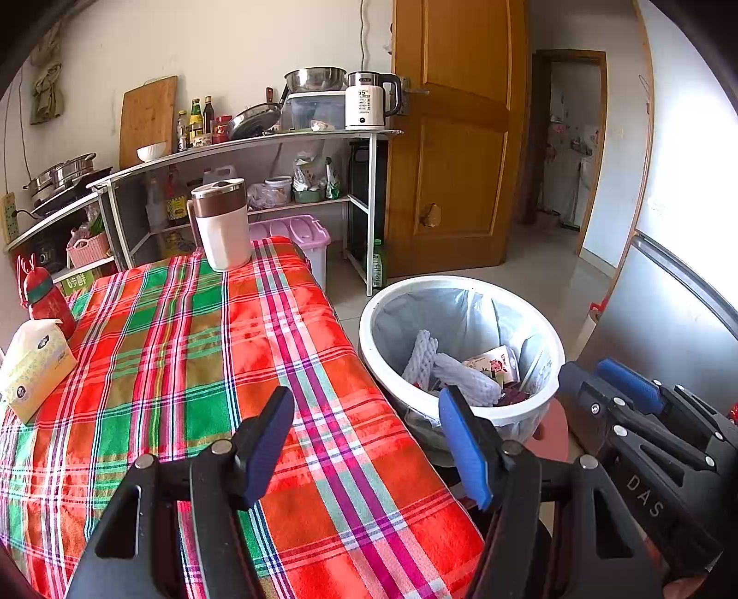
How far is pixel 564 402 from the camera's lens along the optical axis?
704mm

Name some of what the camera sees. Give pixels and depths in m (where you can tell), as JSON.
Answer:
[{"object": "shelf rack", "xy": [276, 143]}, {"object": "tissue box", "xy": [32, 364]}, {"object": "kettle", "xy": [366, 99], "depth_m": 0.768}, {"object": "brown band", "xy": [221, 203]}, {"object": "table", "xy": [184, 350], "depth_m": 0.264}, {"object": "wooden door", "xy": [456, 138], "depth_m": 1.070}]

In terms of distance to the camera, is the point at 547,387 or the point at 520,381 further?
the point at 520,381

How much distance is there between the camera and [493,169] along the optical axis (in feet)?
3.99

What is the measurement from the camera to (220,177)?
1.01 metres

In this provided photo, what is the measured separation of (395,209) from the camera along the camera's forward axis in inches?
48.07

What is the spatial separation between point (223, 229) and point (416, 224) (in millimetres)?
1075

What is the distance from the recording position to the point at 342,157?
1.26 meters

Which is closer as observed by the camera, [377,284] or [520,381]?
[520,381]

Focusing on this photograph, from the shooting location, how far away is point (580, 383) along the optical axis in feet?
0.38

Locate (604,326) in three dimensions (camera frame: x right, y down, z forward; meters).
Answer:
(0.634, 0.025, 0.554)

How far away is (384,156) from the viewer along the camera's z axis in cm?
111.9

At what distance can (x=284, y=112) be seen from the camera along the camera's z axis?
100.1cm

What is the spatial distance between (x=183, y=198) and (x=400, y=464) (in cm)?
131.5

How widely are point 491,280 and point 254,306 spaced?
1.42 m

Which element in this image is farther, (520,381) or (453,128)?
(453,128)

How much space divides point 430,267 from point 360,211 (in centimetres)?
46.5

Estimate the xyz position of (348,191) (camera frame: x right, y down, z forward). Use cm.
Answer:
(-8.1, -61.8, 130.7)
